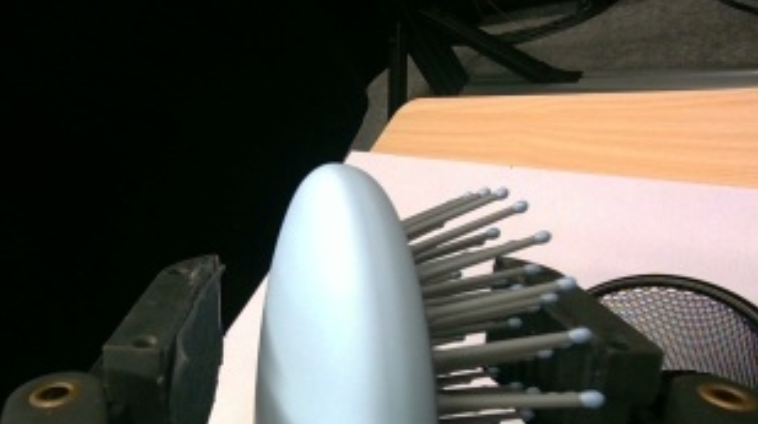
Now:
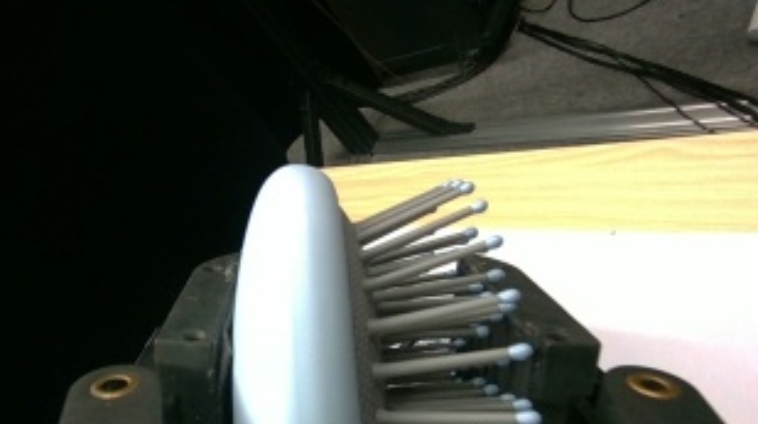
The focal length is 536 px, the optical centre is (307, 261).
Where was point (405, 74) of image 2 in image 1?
[512, 11]
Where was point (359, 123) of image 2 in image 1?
[450, 63]
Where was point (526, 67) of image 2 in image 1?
[653, 11]
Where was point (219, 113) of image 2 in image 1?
[303, 38]
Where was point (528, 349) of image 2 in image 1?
on the gripper
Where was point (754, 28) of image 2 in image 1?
out of view
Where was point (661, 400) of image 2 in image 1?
on the gripper
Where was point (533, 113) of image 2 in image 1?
[655, 65]
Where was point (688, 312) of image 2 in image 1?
out of view
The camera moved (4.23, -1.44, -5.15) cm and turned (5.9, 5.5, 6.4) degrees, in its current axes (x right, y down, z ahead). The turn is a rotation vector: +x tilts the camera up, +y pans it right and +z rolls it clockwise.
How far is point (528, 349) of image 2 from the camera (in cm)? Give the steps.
In image 1: it moves with the camera, so can't triangulate
Estimated depth ~ 7.6 cm
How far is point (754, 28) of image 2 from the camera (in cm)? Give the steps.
In image 1: out of view, so can't triangulate
Estimated depth ~ 108.2 cm
